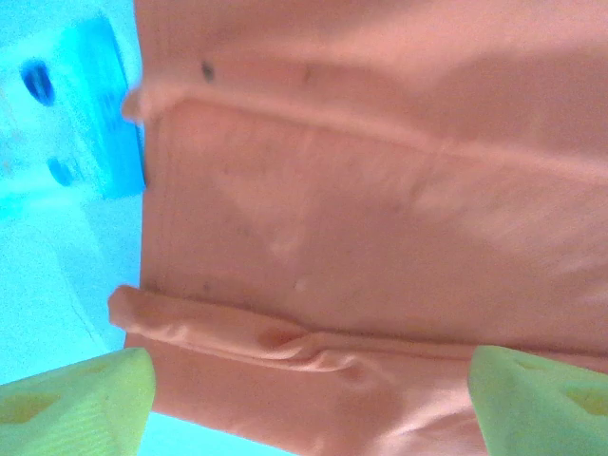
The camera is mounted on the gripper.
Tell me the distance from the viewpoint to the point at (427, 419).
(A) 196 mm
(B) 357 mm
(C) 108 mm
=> (A) 196 mm
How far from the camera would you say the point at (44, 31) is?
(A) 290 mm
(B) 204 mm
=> (B) 204 mm
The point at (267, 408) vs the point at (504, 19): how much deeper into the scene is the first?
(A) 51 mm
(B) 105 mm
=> (A) 51 mm
